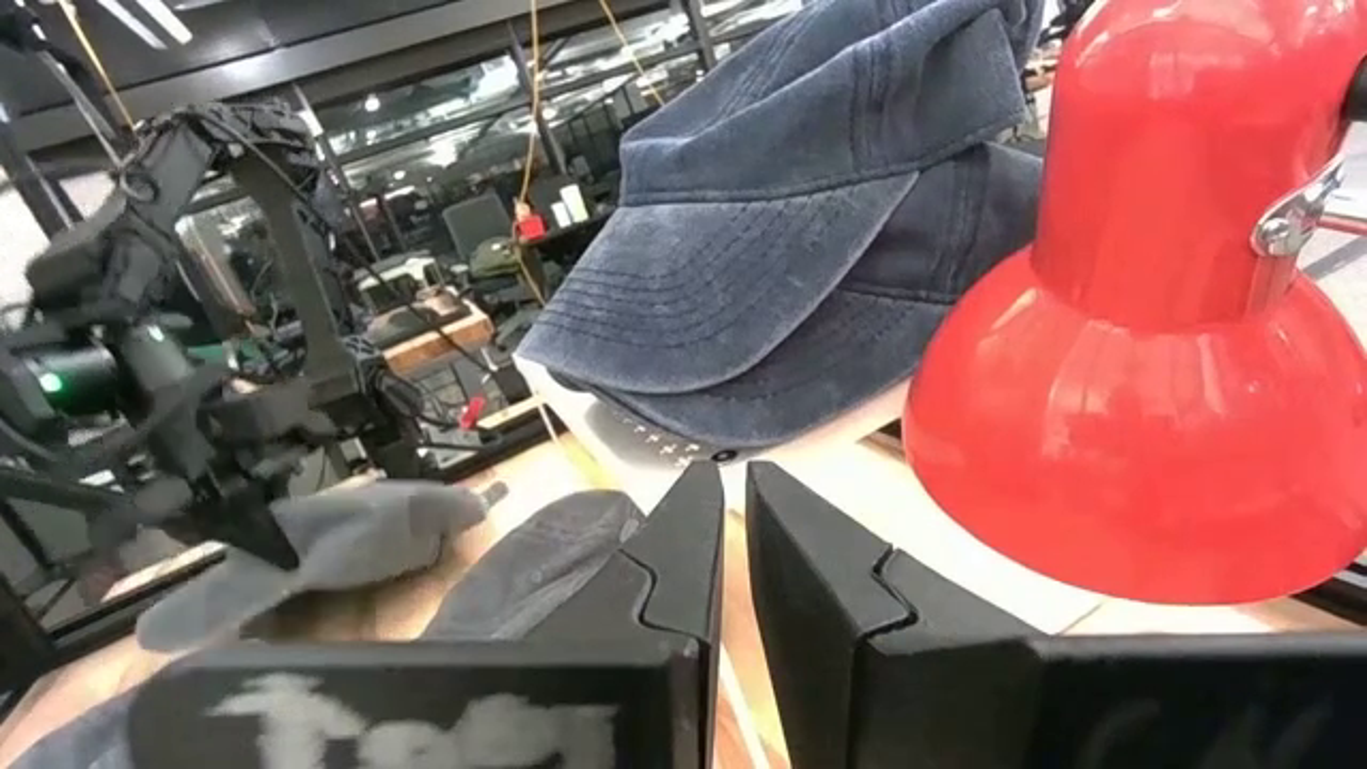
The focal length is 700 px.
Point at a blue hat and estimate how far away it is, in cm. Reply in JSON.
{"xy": [799, 148], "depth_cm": 24.1}
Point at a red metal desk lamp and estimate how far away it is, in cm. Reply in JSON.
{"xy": [1137, 424], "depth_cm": 16.7}
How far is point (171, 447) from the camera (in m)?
0.47
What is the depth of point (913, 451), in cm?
22.3
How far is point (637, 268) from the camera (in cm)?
24.6
